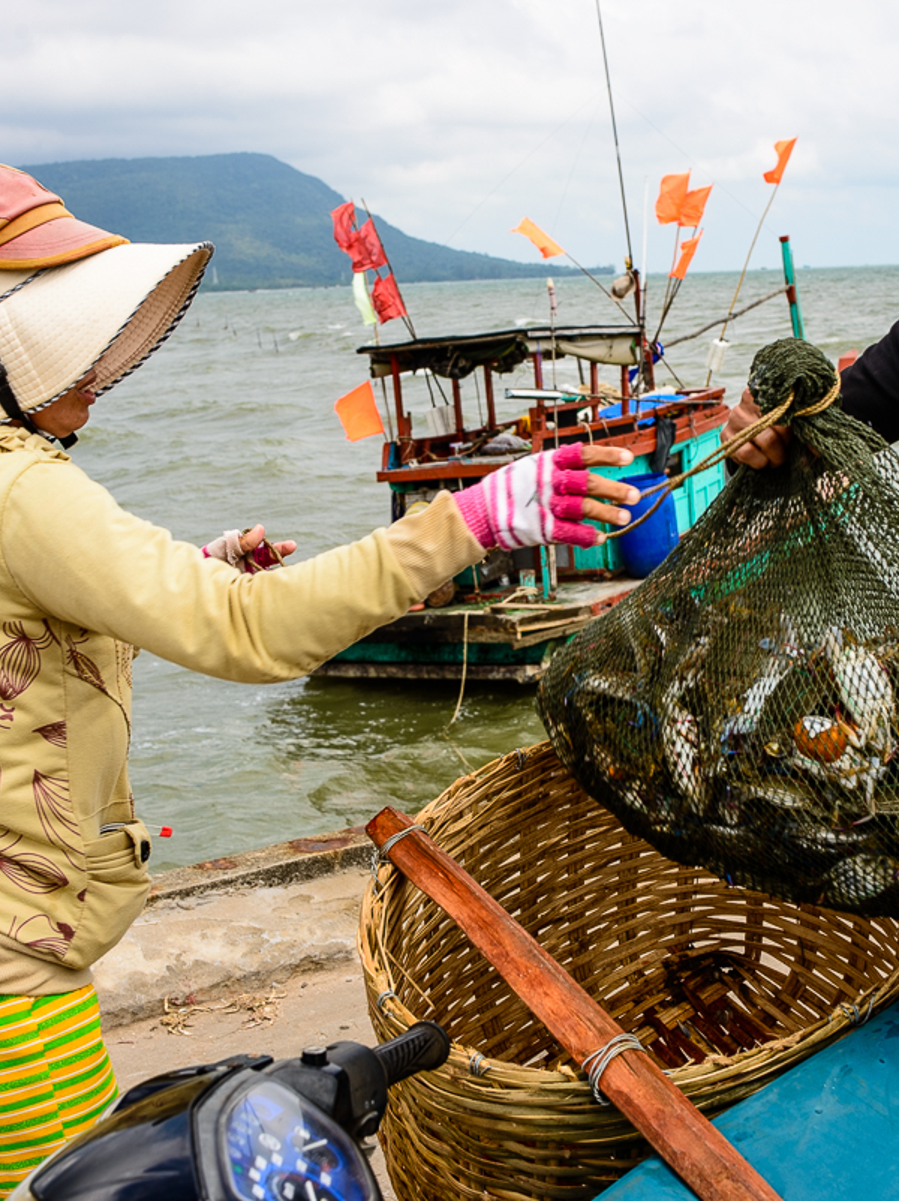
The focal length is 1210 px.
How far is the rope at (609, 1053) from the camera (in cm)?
133.6
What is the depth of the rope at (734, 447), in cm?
157.0
